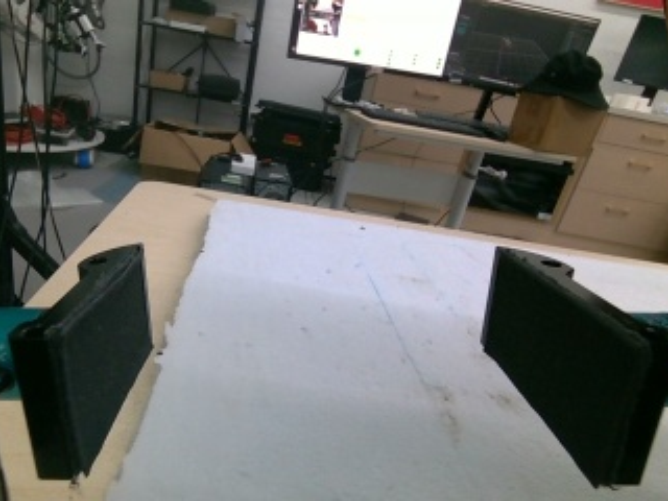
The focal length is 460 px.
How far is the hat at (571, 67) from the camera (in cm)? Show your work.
Real size ≈ 15.3 cm
Edge pixels: (565, 96), (575, 51)
Size in pixels = √((575 - 565)² + (96 - 51)²) = 46 px
Distance = focal length · real size / size in pixels = 460 · 15.3 / 46 = 153.0 cm
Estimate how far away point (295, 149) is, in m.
2.859
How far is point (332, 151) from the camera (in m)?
2.838
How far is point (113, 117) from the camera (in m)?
3.242
